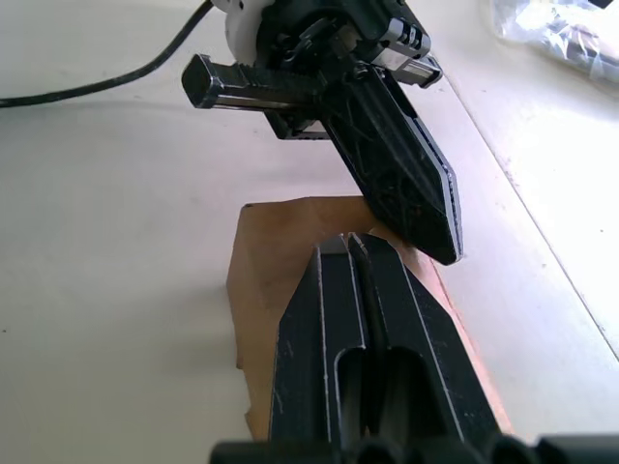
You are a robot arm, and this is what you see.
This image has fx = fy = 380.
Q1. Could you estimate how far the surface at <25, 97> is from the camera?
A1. Around 0.187 m.

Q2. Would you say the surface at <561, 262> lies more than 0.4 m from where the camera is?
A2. No.

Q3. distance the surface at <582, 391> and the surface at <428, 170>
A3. Around 0.160 m.

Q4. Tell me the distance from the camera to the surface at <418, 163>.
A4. Around 0.122 m.

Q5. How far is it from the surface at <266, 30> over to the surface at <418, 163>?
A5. Around 0.068 m.

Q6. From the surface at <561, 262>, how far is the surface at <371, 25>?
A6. Around 0.205 m.

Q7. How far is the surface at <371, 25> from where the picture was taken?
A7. Around 0.115 m.

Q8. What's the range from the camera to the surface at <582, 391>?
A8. Around 0.192 m.

